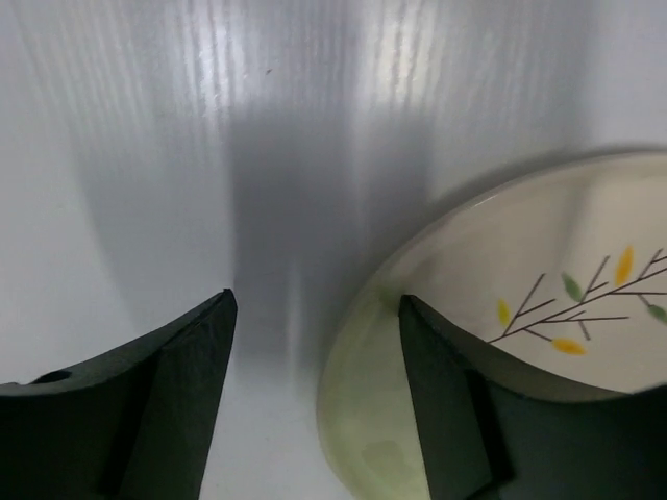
[request] Relative to the camera, is point column 186, row 207 farther off than point column 585, row 335?
[reply] Nope.
[request] Point column 385, row 122 or point column 120, row 380, farther from camera?
[reply] Point column 385, row 122.
[request] Give an estimate of the distance between point column 385, row 122 and point column 186, row 207. I need it in m.
[reply] Around 0.07 metres.
[request] Point column 46, row 226: less than 0.2 metres from camera?
[reply] Yep.
[request] Could you estimate how far point column 152, row 136 is from the camera in m?
[reply] Around 0.13 metres.
